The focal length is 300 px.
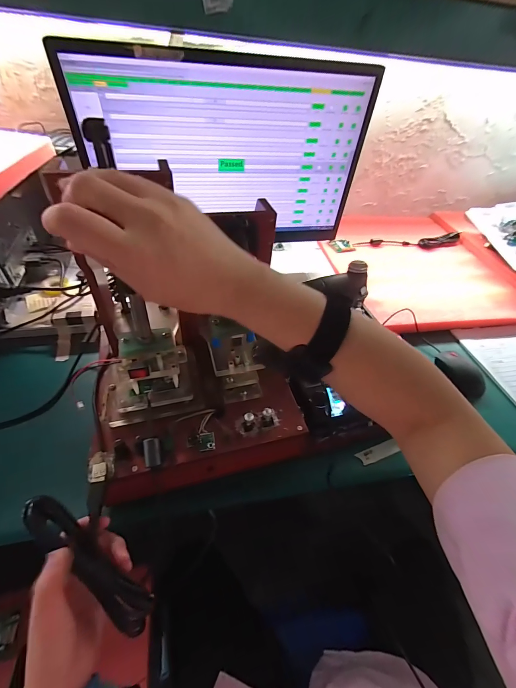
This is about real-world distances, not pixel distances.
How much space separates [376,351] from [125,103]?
1.707 ft

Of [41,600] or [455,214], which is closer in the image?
[41,600]

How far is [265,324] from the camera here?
235 mm

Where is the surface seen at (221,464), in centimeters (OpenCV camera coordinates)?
(-4.4, 14.6, 36.7)

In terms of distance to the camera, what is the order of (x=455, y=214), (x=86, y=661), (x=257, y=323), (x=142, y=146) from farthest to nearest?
1. (x=455, y=214)
2. (x=142, y=146)
3. (x=86, y=661)
4. (x=257, y=323)

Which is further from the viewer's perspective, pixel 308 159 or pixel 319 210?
pixel 319 210

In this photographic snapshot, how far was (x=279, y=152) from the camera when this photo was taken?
0.555 m

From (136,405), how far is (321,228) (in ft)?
1.772

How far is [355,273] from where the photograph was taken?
0.508m

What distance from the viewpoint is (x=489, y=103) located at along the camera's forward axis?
78.6 centimetres

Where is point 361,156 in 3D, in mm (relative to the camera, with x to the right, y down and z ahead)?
(279, -503, 813)

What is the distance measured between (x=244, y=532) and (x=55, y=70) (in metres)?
0.768

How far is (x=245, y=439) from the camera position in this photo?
36.8cm

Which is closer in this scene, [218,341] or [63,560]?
[63,560]

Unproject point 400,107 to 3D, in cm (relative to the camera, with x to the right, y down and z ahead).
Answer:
(35.1, -58.2, 74.6)

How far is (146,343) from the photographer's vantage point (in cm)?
36.2

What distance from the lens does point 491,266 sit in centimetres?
76.8

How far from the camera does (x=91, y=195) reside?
7.01 inches

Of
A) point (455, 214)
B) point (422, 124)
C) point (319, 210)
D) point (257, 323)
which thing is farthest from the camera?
point (455, 214)

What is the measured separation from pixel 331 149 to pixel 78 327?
0.570 m

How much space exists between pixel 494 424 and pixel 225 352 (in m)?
0.474

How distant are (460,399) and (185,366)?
31.5 centimetres

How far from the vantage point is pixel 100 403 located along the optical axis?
380 mm
